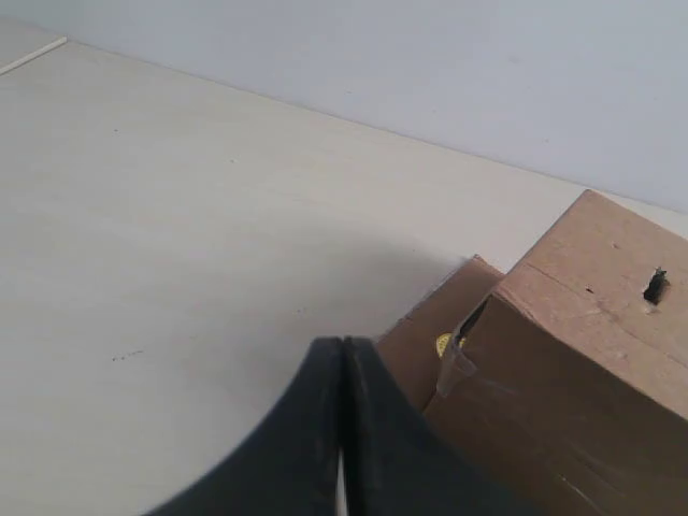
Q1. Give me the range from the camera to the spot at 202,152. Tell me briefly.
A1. It's about 52.2 cm away.

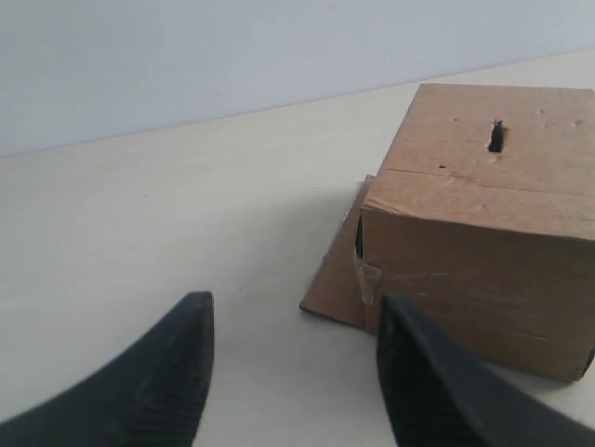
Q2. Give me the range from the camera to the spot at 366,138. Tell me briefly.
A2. It's about 55.9 cm away.

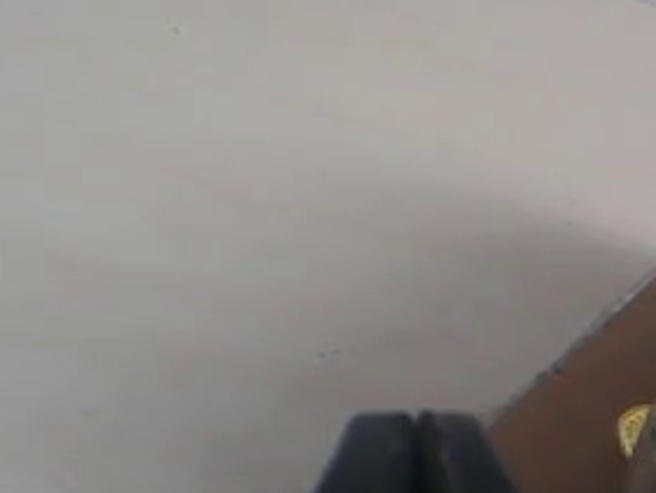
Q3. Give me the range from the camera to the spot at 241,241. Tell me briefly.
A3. It's about 41.9 cm away.

